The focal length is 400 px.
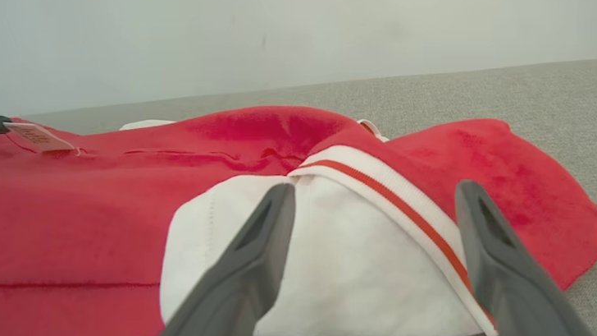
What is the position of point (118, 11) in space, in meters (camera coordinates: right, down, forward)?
(-0.241, -0.213, 0.615)

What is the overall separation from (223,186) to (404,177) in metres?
0.082

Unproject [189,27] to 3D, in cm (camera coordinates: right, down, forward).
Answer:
(-14.8, -19.6, 61.0)

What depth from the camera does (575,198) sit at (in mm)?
144

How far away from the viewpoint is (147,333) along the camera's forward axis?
18.3 centimetres

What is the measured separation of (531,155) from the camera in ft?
0.503

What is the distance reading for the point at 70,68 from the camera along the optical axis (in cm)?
67.5

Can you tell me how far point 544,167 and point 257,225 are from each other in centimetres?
12.4

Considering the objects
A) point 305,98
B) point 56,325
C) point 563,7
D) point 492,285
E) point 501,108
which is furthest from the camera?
point 563,7

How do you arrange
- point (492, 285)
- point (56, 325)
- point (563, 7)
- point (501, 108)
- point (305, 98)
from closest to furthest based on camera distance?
point (492, 285), point (56, 325), point (501, 108), point (305, 98), point (563, 7)

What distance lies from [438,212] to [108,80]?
0.641 m

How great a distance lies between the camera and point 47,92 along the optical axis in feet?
2.309

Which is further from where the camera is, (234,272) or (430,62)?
(430,62)

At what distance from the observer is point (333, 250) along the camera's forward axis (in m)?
0.156

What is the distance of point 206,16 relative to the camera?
0.596 metres

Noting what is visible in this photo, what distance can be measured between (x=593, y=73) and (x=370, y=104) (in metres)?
0.220

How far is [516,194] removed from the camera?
150 millimetres

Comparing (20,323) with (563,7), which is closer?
(20,323)

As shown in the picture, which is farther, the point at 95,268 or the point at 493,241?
the point at 95,268

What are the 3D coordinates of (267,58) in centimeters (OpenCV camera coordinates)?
(-4.2, -15.9, 61.3)

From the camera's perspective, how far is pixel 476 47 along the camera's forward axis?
545 millimetres

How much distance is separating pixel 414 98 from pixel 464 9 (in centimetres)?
27.2

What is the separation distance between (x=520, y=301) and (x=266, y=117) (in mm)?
211
